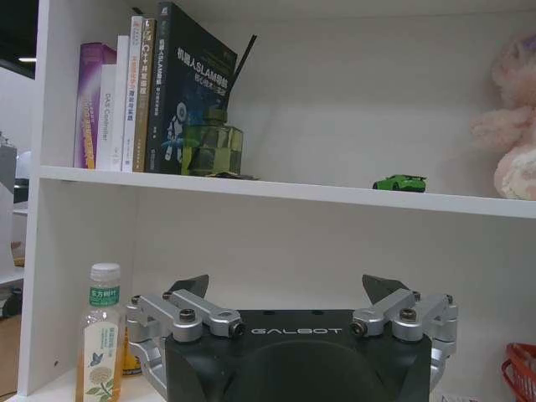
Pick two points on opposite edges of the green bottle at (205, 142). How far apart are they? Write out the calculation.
Real span ≈ 9.6 cm
Edges: (183, 142), (242, 142)
Span in the image = 242 - 183 = 59 px
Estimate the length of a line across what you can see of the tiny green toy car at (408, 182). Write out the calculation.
Real span ≈ 6.3 cm
Edges: (377, 181), (425, 184)
Span in the image = √((425 - 377)² + (184 - 181)²) = 48 px
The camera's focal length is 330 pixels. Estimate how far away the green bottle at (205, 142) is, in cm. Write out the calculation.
Depth = focal length · real span / span in the image = 330 · 9.6 / 59 = 53.7 cm
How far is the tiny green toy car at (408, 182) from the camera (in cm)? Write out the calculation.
Depth = focal length · real span / span in the image = 330 · 6.3 / 48 = 43.3 cm
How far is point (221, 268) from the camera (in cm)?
65.6
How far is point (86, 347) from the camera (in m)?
0.457
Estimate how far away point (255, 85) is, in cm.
63.8
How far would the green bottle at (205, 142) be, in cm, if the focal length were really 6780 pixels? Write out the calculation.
Depth = focal length · real span / span in the image = 6780 · 9.6 / 59 = 1103.2 cm
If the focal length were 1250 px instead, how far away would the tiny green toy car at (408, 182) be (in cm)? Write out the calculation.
Depth = focal length · real span / span in the image = 1250 · 6.3 / 48 = 164.1 cm
